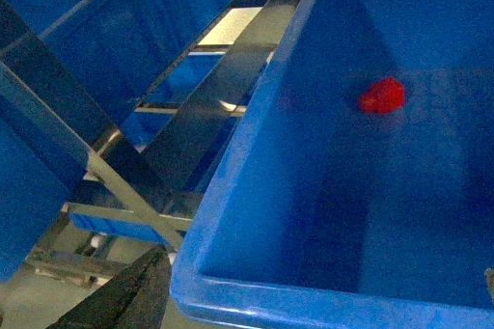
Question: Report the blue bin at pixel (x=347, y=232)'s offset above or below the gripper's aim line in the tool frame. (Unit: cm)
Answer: Down by 18.5 cm

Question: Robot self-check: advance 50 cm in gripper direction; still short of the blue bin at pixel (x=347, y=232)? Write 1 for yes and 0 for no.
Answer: 0

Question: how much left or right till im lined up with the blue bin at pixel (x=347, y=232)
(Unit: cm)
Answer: Right by 4.4 cm

